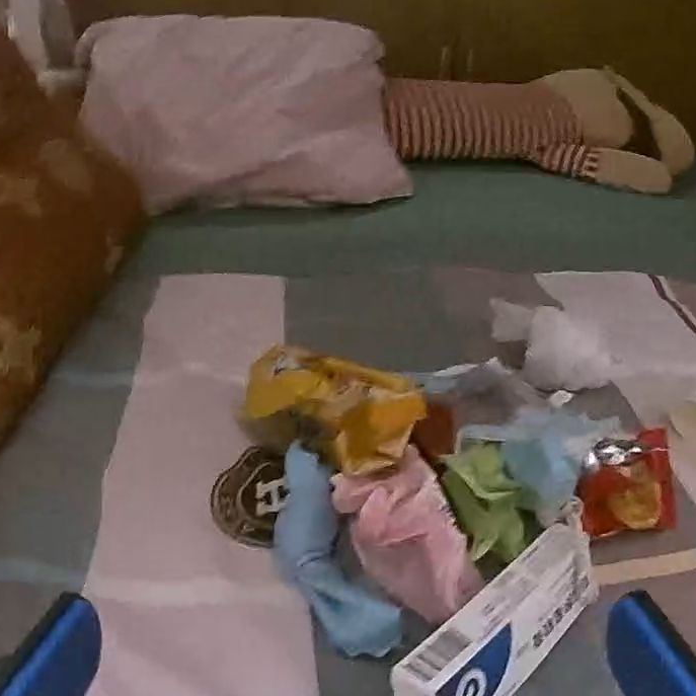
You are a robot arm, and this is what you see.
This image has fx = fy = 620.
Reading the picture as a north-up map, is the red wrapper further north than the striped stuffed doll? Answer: no
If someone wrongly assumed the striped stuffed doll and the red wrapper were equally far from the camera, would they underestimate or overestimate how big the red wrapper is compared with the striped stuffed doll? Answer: overestimate
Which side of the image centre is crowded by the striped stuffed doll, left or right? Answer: right
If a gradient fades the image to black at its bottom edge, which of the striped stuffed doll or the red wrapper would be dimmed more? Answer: the red wrapper
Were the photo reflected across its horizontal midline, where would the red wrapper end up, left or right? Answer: right
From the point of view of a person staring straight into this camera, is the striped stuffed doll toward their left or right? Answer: left
